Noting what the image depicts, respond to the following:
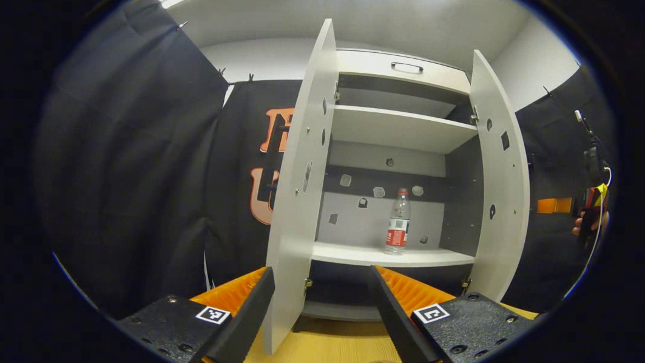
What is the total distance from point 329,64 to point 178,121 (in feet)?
2.411

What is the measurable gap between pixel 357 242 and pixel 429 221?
0.999 feet

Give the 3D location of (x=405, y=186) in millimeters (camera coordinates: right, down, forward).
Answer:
(328, 22, 716)

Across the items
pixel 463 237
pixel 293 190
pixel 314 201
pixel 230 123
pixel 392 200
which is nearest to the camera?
pixel 293 190

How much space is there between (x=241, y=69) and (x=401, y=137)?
4.610ft

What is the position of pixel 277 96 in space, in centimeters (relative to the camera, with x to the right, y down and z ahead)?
(-27.7, -59.2, 106.3)

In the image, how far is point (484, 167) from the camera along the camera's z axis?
41.5 centimetres

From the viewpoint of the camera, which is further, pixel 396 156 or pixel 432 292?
pixel 396 156

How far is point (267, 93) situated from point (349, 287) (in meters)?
1.264

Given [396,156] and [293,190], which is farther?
[396,156]

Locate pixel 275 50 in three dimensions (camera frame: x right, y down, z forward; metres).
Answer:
(-0.406, -1.279, 1.275)

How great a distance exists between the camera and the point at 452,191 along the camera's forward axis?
0.621 meters

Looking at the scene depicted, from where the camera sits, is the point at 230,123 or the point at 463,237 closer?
the point at 463,237

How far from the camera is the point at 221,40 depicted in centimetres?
131.8

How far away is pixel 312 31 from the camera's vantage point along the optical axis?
1.259 meters

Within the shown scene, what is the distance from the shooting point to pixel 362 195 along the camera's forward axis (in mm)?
730

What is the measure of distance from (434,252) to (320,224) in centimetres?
44.6

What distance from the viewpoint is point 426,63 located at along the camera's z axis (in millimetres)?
496

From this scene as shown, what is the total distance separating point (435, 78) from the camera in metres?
0.484

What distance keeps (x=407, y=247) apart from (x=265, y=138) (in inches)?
35.65

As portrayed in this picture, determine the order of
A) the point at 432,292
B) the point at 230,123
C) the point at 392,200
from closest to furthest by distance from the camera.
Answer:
the point at 432,292
the point at 392,200
the point at 230,123

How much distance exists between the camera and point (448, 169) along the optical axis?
0.674 meters

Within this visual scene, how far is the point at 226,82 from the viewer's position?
1051 millimetres
